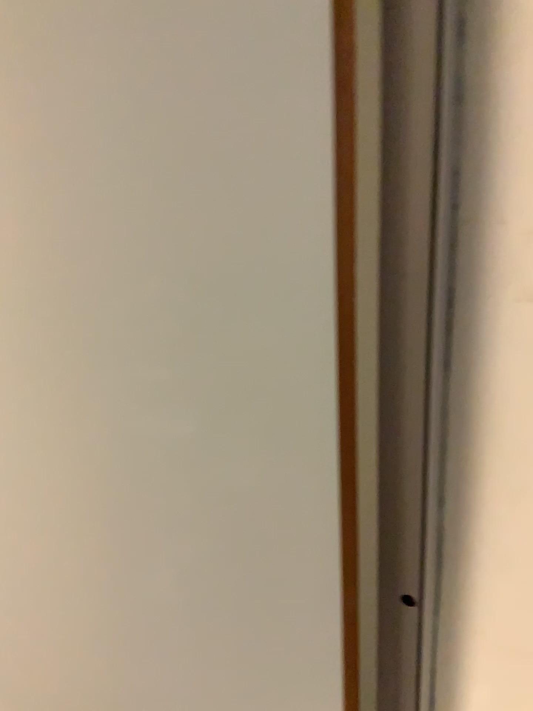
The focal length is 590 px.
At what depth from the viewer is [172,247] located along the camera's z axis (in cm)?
43

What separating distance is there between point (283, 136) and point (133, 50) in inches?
4.5

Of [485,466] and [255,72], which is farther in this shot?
[485,466]

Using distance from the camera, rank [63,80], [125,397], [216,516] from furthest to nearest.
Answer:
1. [216,516]
2. [125,397]
3. [63,80]

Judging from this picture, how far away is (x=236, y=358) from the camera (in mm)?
463

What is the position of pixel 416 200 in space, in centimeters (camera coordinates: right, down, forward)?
(13, -13, 51)

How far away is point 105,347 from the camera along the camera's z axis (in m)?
0.46

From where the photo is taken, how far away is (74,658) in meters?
0.55

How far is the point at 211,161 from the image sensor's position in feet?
1.36

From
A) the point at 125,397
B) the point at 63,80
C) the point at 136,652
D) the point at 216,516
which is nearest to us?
the point at 63,80

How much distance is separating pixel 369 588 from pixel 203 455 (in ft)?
1.86

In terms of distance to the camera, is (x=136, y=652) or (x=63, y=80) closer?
(x=63, y=80)

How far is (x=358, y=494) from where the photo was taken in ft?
2.97

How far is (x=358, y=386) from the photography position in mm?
730

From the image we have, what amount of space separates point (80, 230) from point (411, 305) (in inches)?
13.0

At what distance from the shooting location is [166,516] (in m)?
0.50

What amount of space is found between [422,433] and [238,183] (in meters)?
0.29

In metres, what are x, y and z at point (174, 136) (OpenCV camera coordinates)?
(-0.06, -0.15, 0.41)

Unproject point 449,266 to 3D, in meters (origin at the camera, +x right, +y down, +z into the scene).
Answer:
(0.15, -0.07, 0.48)

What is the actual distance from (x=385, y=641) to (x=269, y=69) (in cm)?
59

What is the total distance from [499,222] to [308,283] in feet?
0.54

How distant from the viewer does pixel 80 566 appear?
1.70 ft

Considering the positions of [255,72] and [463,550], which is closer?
[255,72]
